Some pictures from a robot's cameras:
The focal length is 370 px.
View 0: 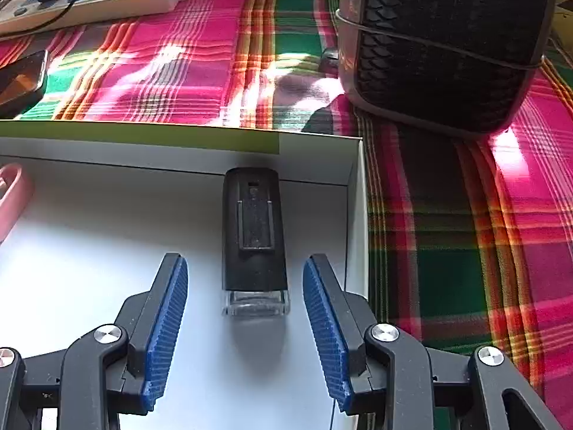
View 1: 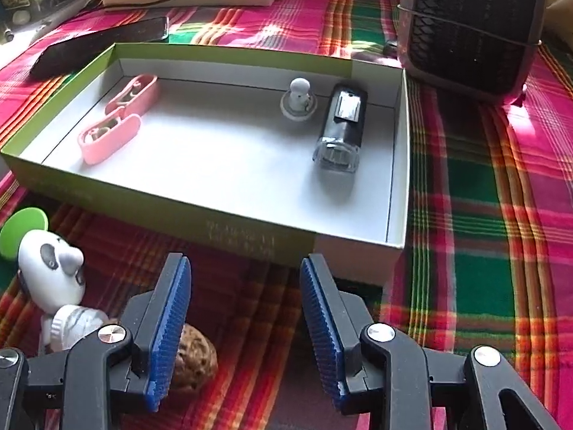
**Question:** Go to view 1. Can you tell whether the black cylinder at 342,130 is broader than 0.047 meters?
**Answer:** No.

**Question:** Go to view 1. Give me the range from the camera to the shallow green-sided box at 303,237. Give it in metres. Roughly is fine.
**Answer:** Approx. 0.15 meters.

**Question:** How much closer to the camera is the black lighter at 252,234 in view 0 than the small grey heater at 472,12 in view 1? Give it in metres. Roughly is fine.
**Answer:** 0.06 meters.

